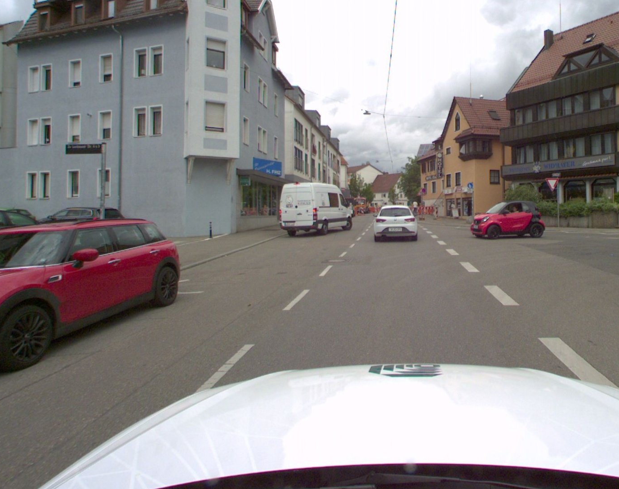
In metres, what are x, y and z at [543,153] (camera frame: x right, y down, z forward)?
(16.75, -6.34, 28.23)

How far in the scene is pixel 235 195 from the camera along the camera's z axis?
80.1 feet

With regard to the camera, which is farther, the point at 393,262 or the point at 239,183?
the point at 239,183

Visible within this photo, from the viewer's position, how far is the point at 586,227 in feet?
70.6

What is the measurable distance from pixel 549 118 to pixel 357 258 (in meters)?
22.4

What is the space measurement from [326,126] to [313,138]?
11.1m

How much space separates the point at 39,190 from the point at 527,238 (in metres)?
26.6

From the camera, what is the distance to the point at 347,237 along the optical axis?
20.0 m

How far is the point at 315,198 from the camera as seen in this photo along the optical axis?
69.6 feet

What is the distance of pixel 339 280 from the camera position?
352 inches

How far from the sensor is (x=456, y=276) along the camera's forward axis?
28.3 feet

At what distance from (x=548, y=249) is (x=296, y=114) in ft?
114

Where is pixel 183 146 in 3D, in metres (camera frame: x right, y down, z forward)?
(-5.95, -4.80, 22.79)

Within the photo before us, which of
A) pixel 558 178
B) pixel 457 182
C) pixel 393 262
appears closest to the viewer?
pixel 393 262

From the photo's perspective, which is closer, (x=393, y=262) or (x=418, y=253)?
(x=393, y=262)

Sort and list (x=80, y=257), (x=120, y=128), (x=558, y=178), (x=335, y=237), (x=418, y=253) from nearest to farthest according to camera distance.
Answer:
(x=80, y=257) → (x=418, y=253) → (x=335, y=237) → (x=558, y=178) → (x=120, y=128)

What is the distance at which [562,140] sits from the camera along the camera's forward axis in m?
26.4

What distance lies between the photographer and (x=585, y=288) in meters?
6.89

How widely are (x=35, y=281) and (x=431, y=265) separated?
7680mm

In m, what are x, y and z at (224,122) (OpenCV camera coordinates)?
(-4.01, -5.97, 22.37)

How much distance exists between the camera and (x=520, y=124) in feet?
98.2

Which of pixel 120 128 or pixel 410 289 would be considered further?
pixel 120 128

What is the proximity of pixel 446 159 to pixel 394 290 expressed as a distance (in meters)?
38.1
